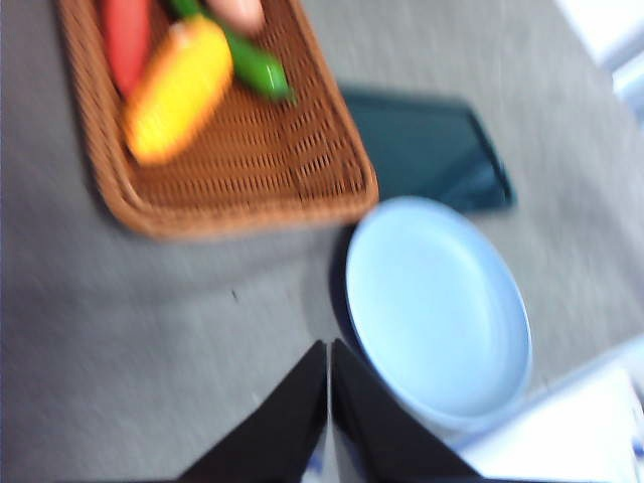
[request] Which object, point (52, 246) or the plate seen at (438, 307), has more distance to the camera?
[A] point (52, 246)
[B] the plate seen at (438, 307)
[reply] [B] the plate seen at (438, 307)
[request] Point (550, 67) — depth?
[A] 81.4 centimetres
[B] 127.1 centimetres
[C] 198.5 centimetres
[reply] [A] 81.4 centimetres
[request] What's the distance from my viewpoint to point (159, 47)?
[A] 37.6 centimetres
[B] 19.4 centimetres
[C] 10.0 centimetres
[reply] [A] 37.6 centimetres
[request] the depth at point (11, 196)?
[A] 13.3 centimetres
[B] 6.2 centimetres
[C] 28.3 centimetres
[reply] [C] 28.3 centimetres
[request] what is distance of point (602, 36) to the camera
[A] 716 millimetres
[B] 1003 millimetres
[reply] [B] 1003 millimetres
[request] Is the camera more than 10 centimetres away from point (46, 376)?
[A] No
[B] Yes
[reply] [B] Yes
